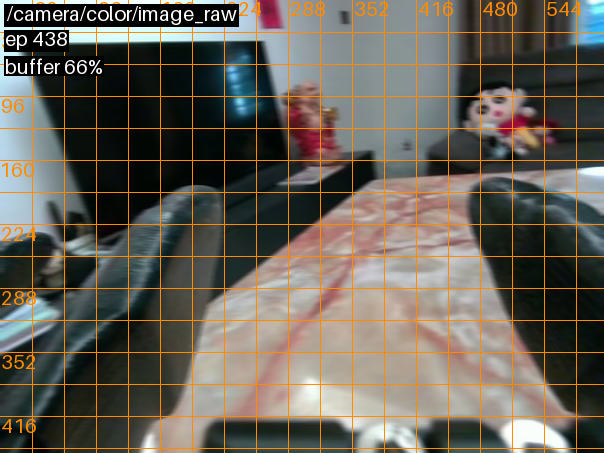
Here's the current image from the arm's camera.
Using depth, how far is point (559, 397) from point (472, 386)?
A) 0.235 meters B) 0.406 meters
A
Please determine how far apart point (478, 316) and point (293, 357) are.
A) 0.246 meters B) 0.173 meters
B
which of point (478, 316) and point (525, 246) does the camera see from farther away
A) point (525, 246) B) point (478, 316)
B
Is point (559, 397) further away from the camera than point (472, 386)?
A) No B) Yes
A
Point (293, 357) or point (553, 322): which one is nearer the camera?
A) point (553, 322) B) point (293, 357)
A
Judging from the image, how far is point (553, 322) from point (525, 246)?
0.015 meters
